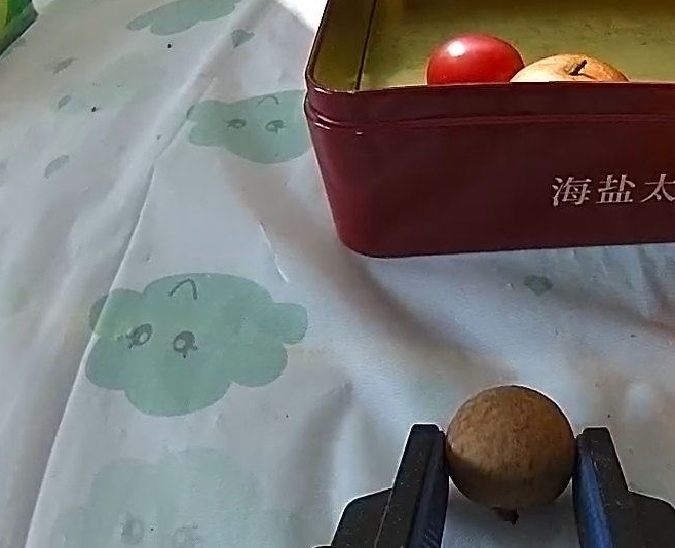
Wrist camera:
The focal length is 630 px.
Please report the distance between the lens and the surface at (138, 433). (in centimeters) 15.2 cm
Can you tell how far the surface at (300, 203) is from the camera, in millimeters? 193 mm
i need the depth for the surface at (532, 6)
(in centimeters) 25.5 cm
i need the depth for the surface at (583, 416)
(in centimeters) 13.0 cm
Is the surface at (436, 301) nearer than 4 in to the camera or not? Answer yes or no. no
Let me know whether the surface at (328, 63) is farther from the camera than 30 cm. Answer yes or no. no
